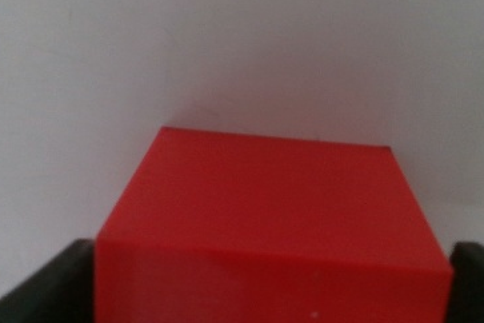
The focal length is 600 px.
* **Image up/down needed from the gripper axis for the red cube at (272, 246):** up
